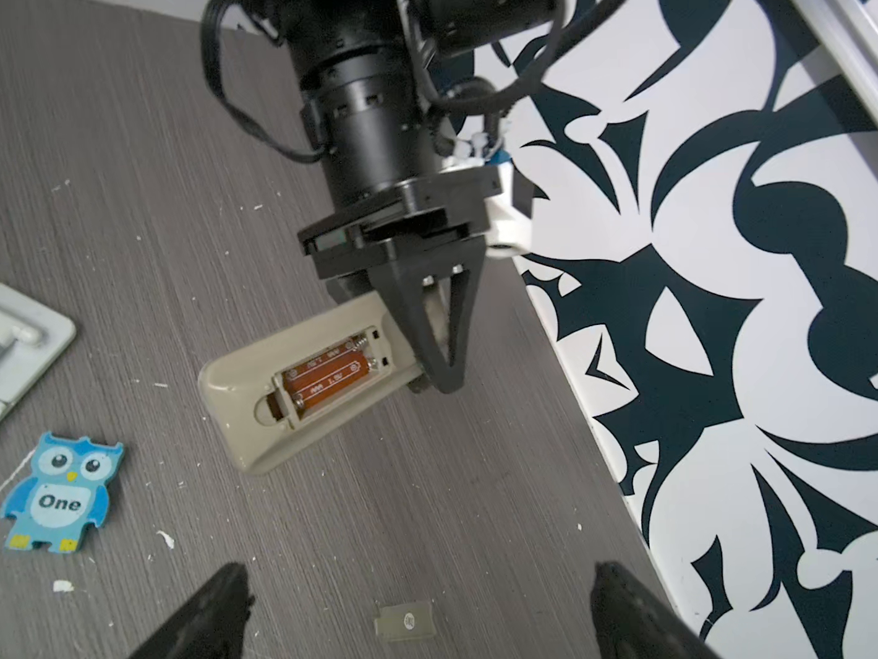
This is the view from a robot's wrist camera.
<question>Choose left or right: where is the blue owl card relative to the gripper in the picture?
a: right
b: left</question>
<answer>b</answer>
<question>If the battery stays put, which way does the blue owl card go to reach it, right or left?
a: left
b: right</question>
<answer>b</answer>
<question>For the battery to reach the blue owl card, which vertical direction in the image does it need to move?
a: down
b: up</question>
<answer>a</answer>
